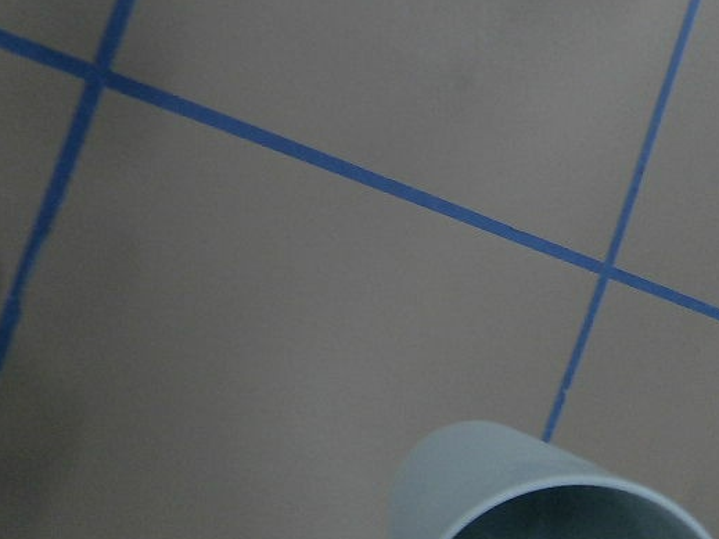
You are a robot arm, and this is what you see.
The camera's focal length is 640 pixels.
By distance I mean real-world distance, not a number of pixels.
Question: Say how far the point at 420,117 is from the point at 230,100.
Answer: ~130 millimetres

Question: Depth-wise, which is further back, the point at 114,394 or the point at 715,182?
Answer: The point at 715,182 is further away.

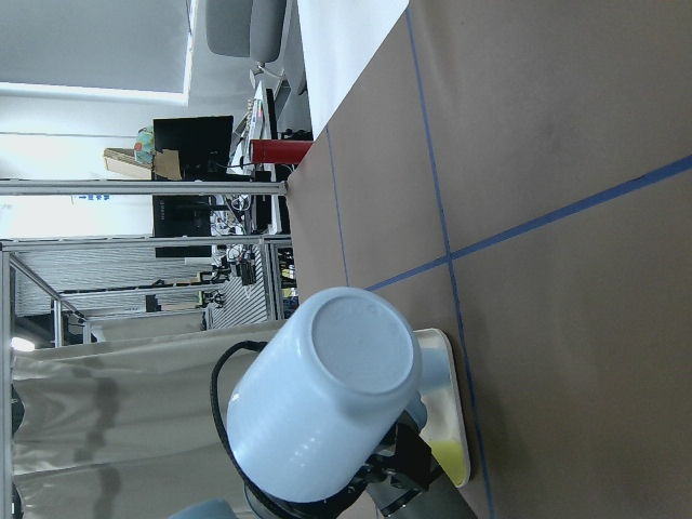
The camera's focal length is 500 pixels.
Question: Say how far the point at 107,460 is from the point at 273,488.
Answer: ~1622 millimetres

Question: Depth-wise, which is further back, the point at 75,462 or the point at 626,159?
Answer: The point at 75,462 is further away.

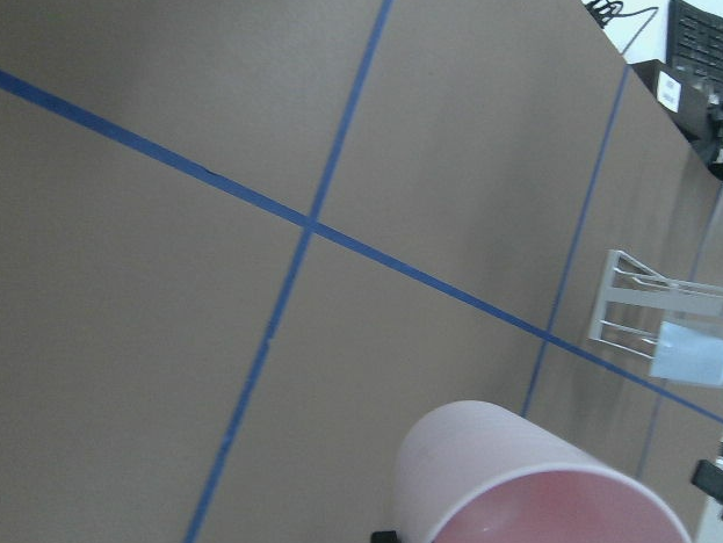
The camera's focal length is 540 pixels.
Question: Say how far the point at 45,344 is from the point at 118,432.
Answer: ~87 millimetres

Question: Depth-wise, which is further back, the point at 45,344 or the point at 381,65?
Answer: The point at 381,65 is further away.

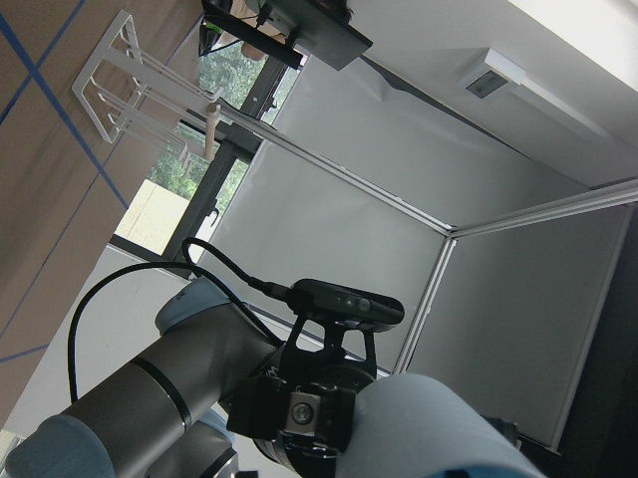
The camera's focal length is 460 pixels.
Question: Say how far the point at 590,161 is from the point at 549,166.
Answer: ~298 millimetres

